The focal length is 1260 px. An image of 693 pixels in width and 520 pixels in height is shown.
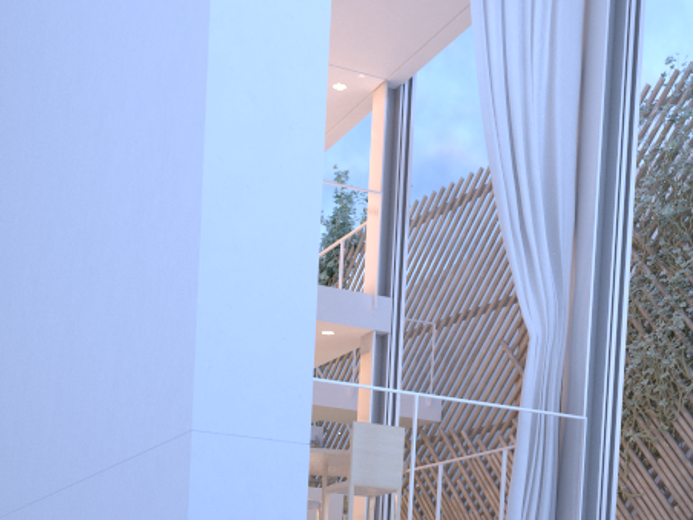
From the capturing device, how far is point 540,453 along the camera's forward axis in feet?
14.7

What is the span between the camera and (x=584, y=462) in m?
4.49

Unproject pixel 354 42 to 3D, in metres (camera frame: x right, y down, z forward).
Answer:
(0.04, -0.90, 6.28)

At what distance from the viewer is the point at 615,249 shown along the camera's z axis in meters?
4.66

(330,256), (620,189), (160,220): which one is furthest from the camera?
(330,256)

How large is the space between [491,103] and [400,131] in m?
1.93

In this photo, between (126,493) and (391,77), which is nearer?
(126,493)

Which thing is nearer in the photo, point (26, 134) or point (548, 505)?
point (26, 134)

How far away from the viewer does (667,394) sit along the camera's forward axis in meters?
6.72

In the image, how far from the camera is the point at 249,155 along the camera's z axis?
2.08 metres

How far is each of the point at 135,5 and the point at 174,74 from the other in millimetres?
380

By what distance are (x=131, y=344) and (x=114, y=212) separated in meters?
0.34

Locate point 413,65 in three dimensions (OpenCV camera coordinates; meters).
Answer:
(0.31, -0.83, 6.45)

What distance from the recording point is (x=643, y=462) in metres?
6.85

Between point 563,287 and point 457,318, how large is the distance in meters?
4.14

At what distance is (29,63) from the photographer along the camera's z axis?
12.6ft

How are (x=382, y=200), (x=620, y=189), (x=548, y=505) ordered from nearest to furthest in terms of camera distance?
(x=548, y=505) < (x=620, y=189) < (x=382, y=200)

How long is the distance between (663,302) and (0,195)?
12.2ft

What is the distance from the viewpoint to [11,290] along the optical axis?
12.6ft

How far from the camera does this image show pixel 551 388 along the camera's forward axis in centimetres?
455

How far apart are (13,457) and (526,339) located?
4.87 m

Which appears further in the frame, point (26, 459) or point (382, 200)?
point (382, 200)

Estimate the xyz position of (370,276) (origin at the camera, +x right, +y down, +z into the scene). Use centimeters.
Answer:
(12, 9, 644)
